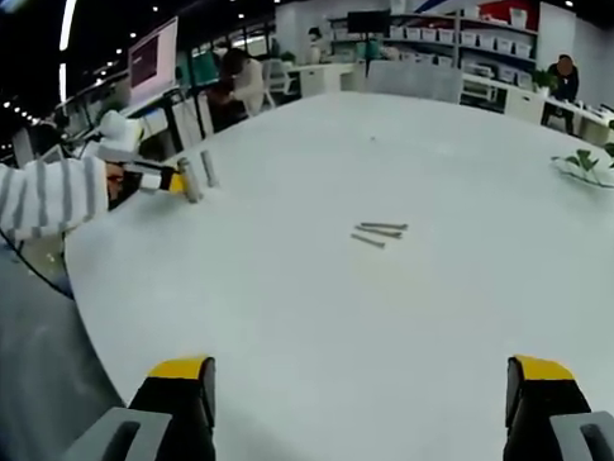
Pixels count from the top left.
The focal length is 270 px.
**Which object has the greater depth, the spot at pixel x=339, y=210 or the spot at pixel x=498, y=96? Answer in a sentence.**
Of the spot at pixel x=339, y=210 and the spot at pixel x=498, y=96, the one with the larger depth is the spot at pixel x=498, y=96.

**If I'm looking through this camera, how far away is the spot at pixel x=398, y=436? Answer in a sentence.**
Looking through the camera, the spot at pixel x=398, y=436 is about 12.5 cm away.

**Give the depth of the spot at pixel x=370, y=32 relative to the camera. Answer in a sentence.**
In camera coordinates, the spot at pixel x=370, y=32 has a depth of 290.1 cm.

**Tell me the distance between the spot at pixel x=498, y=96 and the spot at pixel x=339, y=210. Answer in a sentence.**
The vector from the spot at pixel x=498, y=96 to the spot at pixel x=339, y=210 has a length of 398.8 cm.

